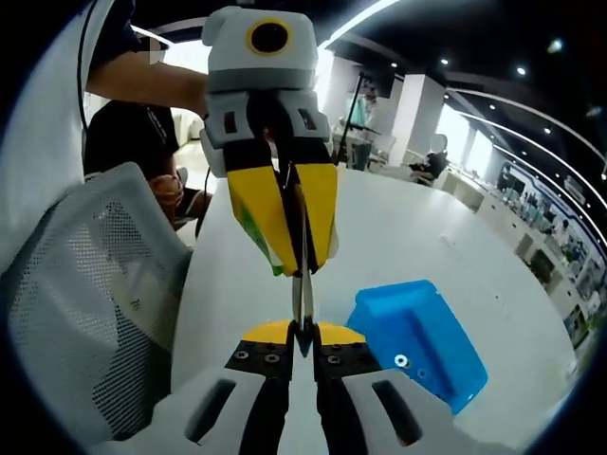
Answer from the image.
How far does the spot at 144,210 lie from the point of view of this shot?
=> About 18.7 centimetres
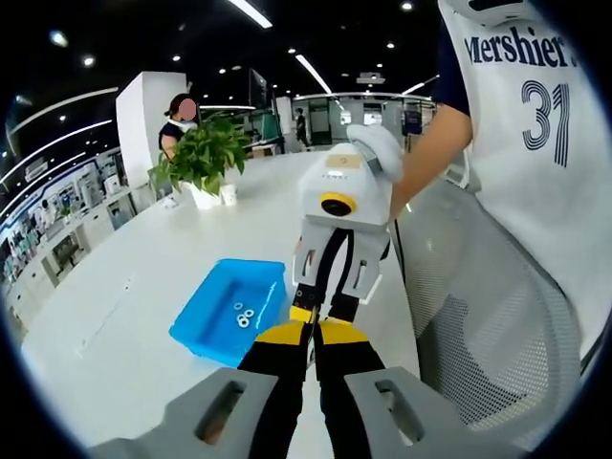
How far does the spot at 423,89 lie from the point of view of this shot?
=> About 397.2 centimetres
